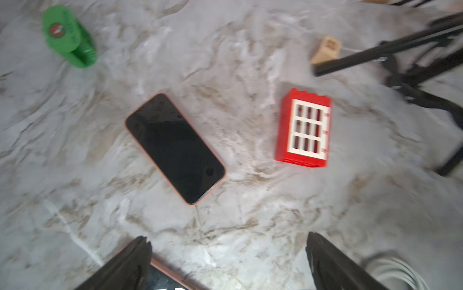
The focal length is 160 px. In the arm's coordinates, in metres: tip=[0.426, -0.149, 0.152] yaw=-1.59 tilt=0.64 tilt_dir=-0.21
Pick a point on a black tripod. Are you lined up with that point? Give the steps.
Black tripod: pixel (412, 80)
Spot straight below the gripper: (215, 205)
Offset right in the picture ≈ 0.317 m
Offset up in the picture ≈ 0.181 m
Picture right, in the arm's axes = (cos(yaw), sin(yaw)) = (cos(-1.59), sin(-1.59)) = (-0.019, -1.000)
Picture up, in the arm's axes = (-sin(yaw), cos(yaw)) = (1.000, -0.019)
Move = offset right × picture right + offset up × picture up = 0.317 × (-0.019, -1.000) + 0.181 × (1.000, -0.019) = (0.175, -0.320) m
New position = tip + move = (0.426, -0.149) + (0.175, -0.320) = (0.601, -0.469) m
Length of the move = √(0.175² + (-0.320)²) = 0.365 m
Lined up (within 0.02 m)? 0.365 ≥ 0.02, so no
